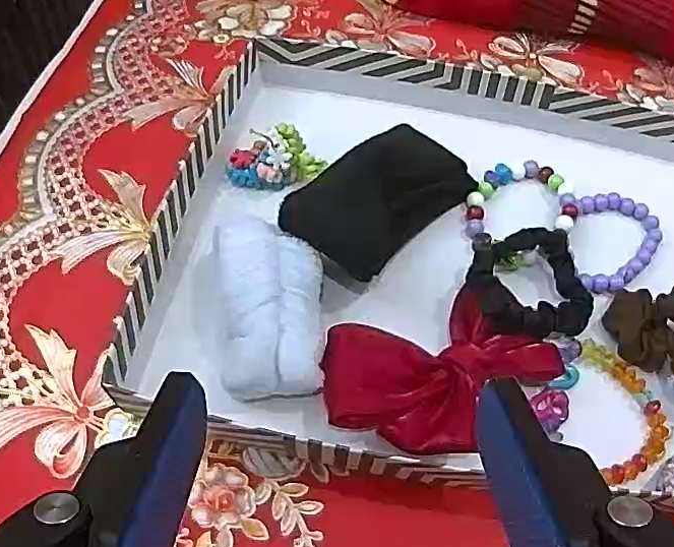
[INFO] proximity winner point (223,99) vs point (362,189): Point (362,189)
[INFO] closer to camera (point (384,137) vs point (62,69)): Point (384,137)
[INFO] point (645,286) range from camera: 31 cm
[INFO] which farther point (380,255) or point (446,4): Point (446,4)
